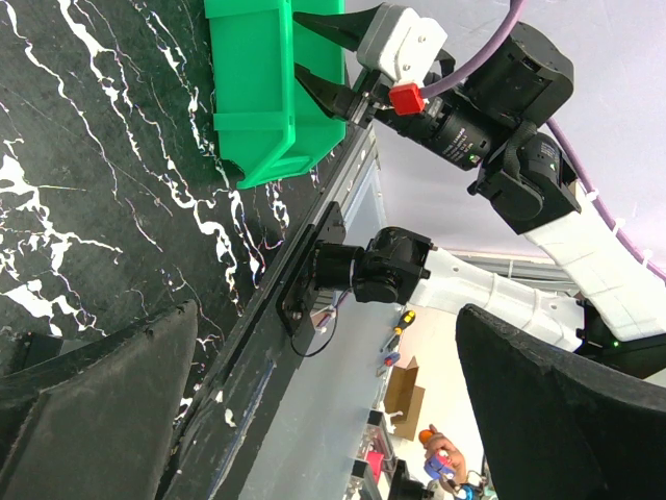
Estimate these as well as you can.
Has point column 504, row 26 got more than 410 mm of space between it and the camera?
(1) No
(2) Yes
(1)

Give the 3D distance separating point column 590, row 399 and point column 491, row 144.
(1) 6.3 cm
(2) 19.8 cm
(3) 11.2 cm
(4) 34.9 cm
(4)

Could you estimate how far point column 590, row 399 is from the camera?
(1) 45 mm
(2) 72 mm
(2)

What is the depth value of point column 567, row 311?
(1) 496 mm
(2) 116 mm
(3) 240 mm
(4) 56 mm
(1)

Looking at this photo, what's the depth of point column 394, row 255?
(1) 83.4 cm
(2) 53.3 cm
(2)

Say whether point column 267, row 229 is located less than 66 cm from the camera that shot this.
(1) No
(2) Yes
(2)

